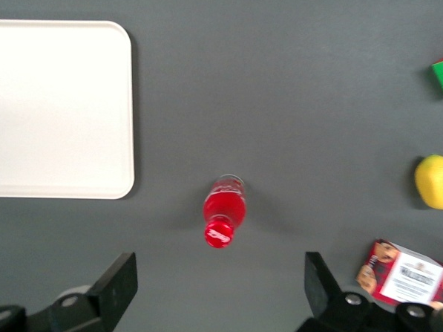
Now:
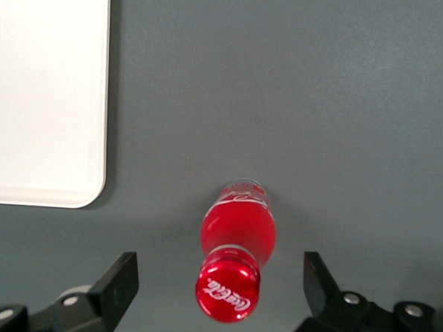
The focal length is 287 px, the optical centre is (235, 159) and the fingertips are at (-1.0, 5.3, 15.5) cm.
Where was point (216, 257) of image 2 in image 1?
[213, 219]
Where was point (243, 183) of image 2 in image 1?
[227, 179]
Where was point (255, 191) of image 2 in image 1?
[234, 184]
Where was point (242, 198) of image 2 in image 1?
[225, 190]
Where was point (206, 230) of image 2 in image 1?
[206, 209]
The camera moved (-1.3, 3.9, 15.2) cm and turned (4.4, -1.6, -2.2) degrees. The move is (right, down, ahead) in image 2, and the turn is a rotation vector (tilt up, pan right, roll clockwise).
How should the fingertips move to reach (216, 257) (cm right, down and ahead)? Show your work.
Same point in image 1: (213, 219)
Lens distortion: small, but the point shifts too little to triangulate reliably
Depth ~ 14.0 cm
Right of the camera = (x - centre x) * depth / focal length = (216 - 235) * 14.0 / 287 = -0.9 cm
Down from the camera = (y - centre y) * depth / focal length = (257 - 159) * 14.0 / 287 = 4.8 cm
Offset = (right, down, depth) - fingertips = (-0.9, 4.8, 14.0) - (-1.0, 5.3, 15.5) = (0.1, -0.5, -1.5) cm
Between the fingers? yes
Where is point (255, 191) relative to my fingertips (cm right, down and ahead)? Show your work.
Same point in image 1: (234, 184)
Lens distortion: small
Corrected for the turn = (234, 184) rotated by (-4.4, 1.6, 2.2) degrees = (241, 207)
Disparity in y = 207 - 191 = 16 px
Pixels from centre = 207 - 159 = 48 px
Depth = (focal length * move down - pixels from centre * move ahead) / disparity = (287 * 3.9 - 48 * 15.2) / 16 = (1119.3 - 729.6) / 16 = 389.7 / 16 = 24.4 cm
Right of the camera = (x - centre x) * depth / focal length = (255 - 235) * 24.4 / 287 = 1.7 cm
Down from the camera = (y - centre y) * depth / focal length = (191 - 159) * 24.4 / 287 = 2.7 cm
Offset = (right, down, depth) - fingertips = (1.7, 2.7, 24.4) - (-1.0, 5.3, 15.5) = (2.7, -2.6, 8.9) cm
Between the fingers? no
